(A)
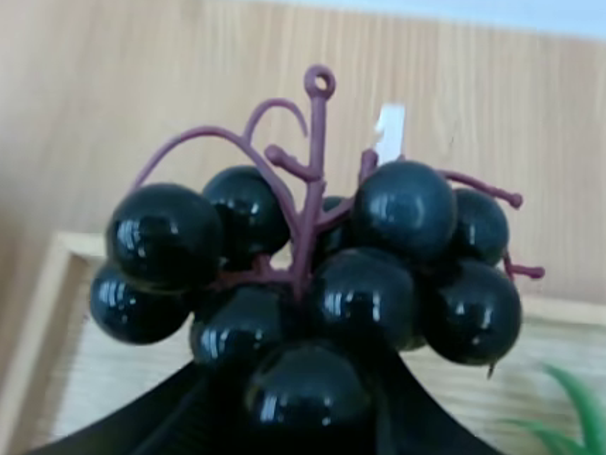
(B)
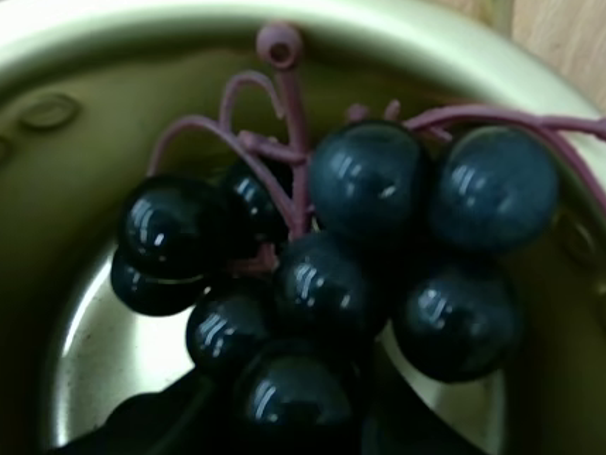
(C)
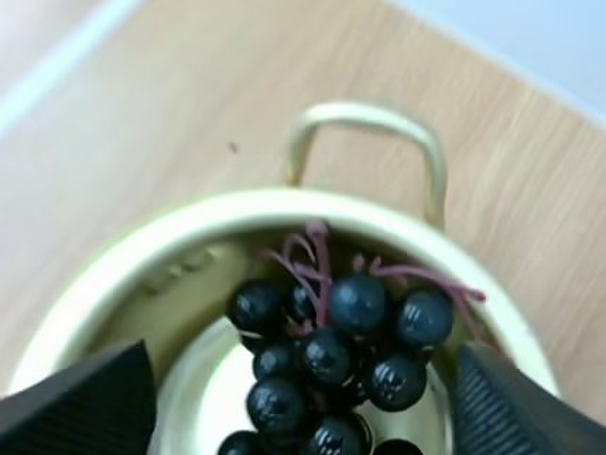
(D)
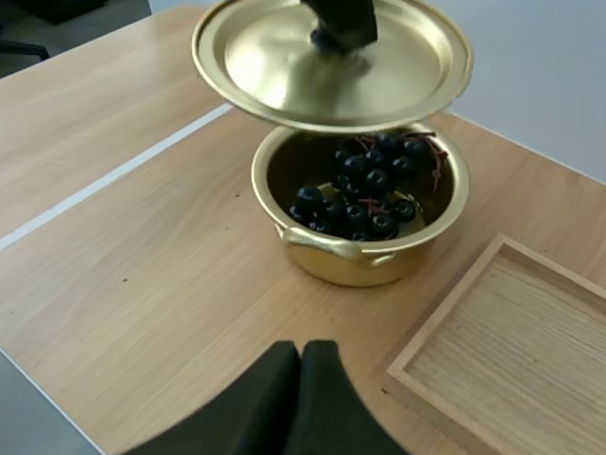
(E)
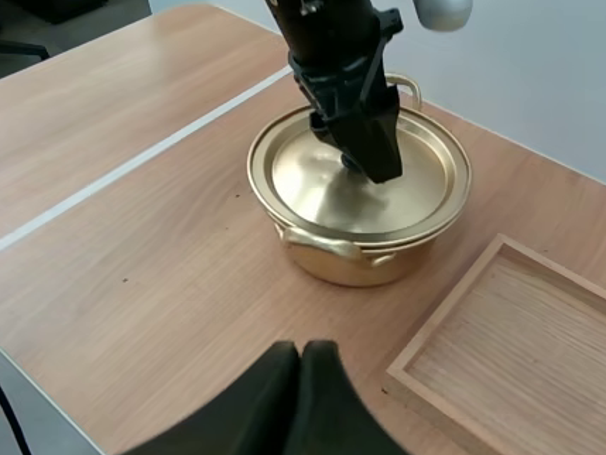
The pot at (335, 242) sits 13.4 inches from the camera.
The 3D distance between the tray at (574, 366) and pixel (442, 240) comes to 5.7 inches.
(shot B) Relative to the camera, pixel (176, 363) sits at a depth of 5.9 inches.
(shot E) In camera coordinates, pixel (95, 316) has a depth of 16.5 inches.
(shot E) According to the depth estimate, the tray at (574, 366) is 14.3 inches from the camera.
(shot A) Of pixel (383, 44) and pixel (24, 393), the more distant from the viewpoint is pixel (383, 44).
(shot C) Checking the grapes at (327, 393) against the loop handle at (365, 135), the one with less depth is the grapes.
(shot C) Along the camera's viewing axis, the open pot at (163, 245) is 7.2 inches out.
